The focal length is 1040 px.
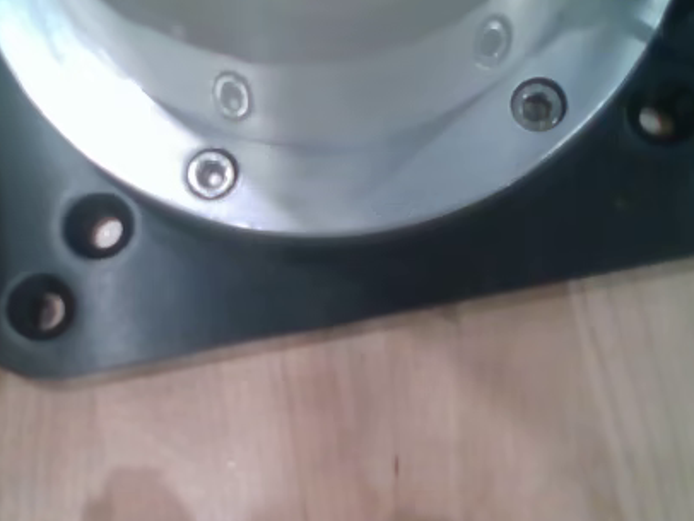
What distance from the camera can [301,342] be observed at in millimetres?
179

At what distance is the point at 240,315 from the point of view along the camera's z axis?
0.175 meters

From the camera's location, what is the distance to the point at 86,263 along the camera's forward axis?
0.178m

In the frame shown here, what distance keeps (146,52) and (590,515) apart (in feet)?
0.333

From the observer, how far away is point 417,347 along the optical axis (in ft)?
0.583

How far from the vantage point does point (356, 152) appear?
16.8 cm

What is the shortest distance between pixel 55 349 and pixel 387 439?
59 mm

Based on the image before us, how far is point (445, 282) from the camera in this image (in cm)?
17.5

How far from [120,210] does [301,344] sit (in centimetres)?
3.9

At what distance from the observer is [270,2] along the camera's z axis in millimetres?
121

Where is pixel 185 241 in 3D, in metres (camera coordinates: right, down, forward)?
(-0.028, -0.003, 0.177)

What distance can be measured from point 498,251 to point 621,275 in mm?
22

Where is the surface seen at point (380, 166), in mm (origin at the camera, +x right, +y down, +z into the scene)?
(5, -15, 168)

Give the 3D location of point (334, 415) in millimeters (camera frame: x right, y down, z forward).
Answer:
(-2, 26, 176)

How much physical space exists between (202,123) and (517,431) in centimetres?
7.3

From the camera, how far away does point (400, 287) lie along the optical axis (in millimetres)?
175

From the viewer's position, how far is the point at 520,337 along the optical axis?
17.7cm

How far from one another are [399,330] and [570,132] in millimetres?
43
